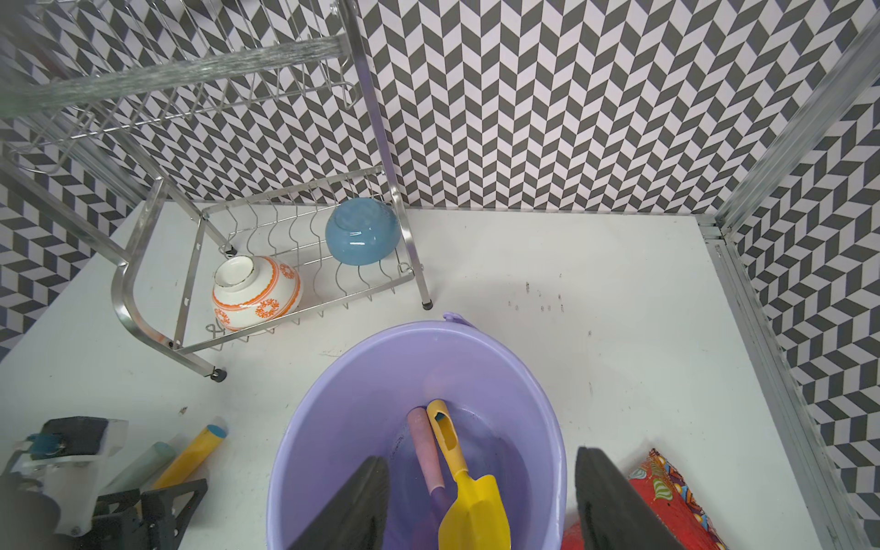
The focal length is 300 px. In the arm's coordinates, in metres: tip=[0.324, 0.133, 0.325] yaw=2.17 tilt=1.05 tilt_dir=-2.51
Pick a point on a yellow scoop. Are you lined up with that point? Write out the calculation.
Yellow scoop: at (470, 500)
Where the gripper would land, going straight down: (480, 494)
Offset right in the picture ≈ -0.009 m
Offset up in the picture ≈ -0.005 m
Picture right, in the arm's axes = (cos(yaw), sin(yaw)) = (cos(2.17), sin(2.17)) = (-0.564, 0.826)
Picture up, in the arm's axes = (-sin(yaw), cos(yaw)) = (-0.826, -0.564)
Move = offset right * picture right + offset up * picture up = -0.009 * (-0.564, 0.826) + (-0.005) * (-0.826, -0.564) = (0.009, -0.005) m
Target = tip + move = (0.324, 0.133) + (0.009, -0.005) = (0.333, 0.128) m
Length of the move = sqrt(0.009^2 + (-0.005)^2) = 0.010 m
Lined up (within 0.02 m)? 0.010 < 0.02, so yes
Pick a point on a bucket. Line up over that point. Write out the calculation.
Bucket: at (333, 428)
Where the gripper would land, going straight down: (480, 494)
Offset right in the picture ≈ -0.124 m
Offset up in the picture ≈ 0.041 m
Picture right, in the arm's axes = (cos(yaw), sin(yaw)) = (cos(2.17), sin(2.17)) = (-0.564, 0.826)
Picture up, in the arm's axes = (-sin(yaw), cos(yaw)) = (-0.826, -0.564)
Move = offset right * picture right + offset up * picture up = -0.124 * (-0.564, 0.826) + 0.041 * (-0.826, -0.564) = (0.036, -0.126) m
Target = tip + move = (0.324, 0.133) + (0.036, -0.126) = (0.360, 0.007) m
Length of the move = sqrt(0.036^2 + (-0.126)^2) = 0.131 m
Lined up to begin with (within 0.02 m)? 0.131 >= 0.02, so no
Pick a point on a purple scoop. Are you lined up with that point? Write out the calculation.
Purple scoop: at (424, 453)
Where the gripper would land, going straight down: (480, 494)
Offset right in the picture ≈ -0.061 m
Offset up in the picture ≈ 0.035 m
Picture right, in the arm's axes = (cos(yaw), sin(yaw)) = (cos(2.17), sin(2.17)) = (-0.564, 0.826)
Picture up, in the arm's axes = (-sin(yaw), cos(yaw)) = (-0.826, -0.564)
Move = offset right * picture right + offset up * picture up = -0.061 * (-0.564, 0.826) + 0.035 * (-0.826, -0.564) = (0.005, -0.070) m
Target = tip + move = (0.324, 0.133) + (0.005, -0.070) = (0.329, 0.063) m
Length of the move = sqrt(0.005^2 + (-0.070)^2) = 0.070 m
Lined up (within 0.02 m)? 0.070 >= 0.02, so no
